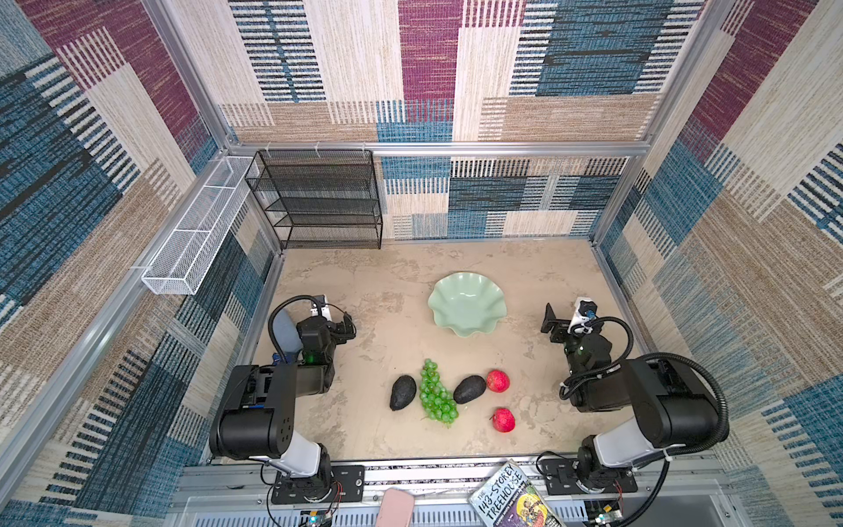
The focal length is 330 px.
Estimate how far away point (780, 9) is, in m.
0.613
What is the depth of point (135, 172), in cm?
66.2
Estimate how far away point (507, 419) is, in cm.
79.0
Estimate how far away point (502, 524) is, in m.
0.683
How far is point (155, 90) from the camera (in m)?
0.717
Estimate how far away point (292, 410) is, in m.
0.499
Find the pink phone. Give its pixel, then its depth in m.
(397, 507), 0.701 m
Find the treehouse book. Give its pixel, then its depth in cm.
(508, 498), 70.9 cm
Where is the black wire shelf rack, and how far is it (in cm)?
(313, 199), 112.5 cm
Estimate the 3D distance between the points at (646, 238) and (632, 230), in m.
0.086
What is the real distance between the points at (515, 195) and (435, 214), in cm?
28.4
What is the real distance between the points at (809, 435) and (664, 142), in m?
0.726
